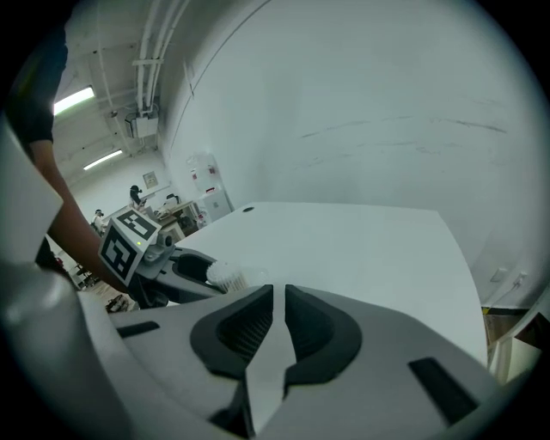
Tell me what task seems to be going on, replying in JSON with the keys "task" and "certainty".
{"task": "using hand-held grippers to handle a small whitish object at a white table", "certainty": "moderate"}
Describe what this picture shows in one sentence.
A fisheye view over a gripper's dark-lined jaws shows a white table against a scuffed white wall, with a person's arm and another gripper bearing black-and-white markers on the left, and a workspace in the background.
what depth is the spot at pixel (286, 174) at
(Unit: cm)
about 82.5 centimeters
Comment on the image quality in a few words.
Strong fisheye distortion, dark corners, slightly hazy.
